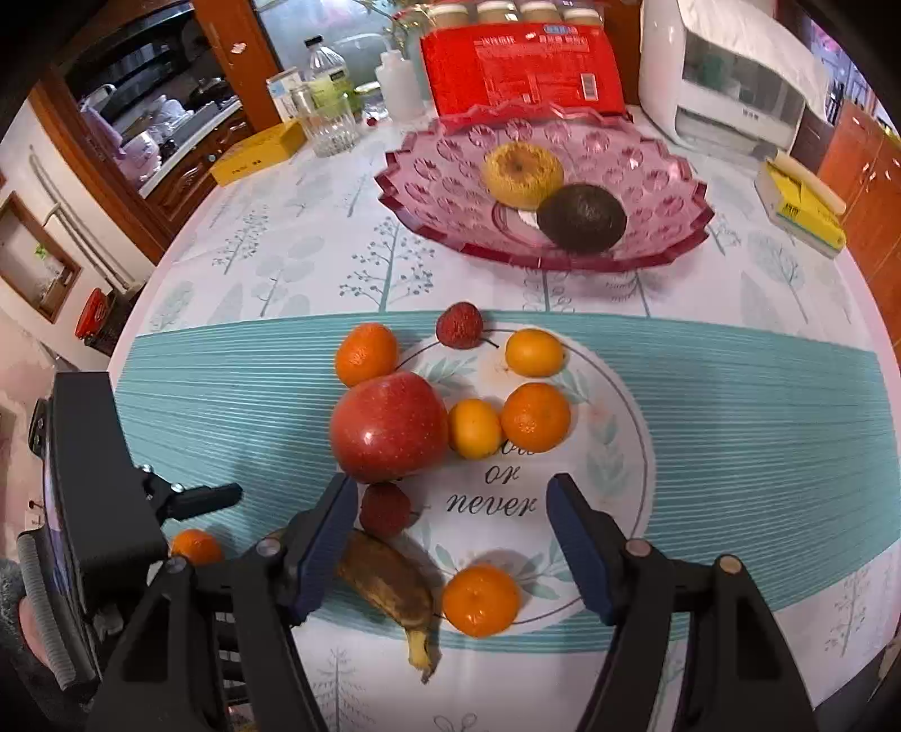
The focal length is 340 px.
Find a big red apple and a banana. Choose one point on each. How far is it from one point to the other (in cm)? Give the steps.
Big red apple: pixel (389, 425), depth ≈ 16.5 cm
Banana: pixel (377, 570), depth ≈ 16.2 cm
Offset in the image plane ≈ 7.9 cm
Depth offset = 16.5 - 16.2 = 0.3 cm
Total distance = √(offset in the image plane² + depth offset²) = √(7.9² + 0.3²) = 7.9 cm
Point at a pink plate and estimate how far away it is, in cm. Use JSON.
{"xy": [429, 181], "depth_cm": 27.1}
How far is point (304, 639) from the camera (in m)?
0.170
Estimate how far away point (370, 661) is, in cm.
16.1
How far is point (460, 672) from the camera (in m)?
0.153
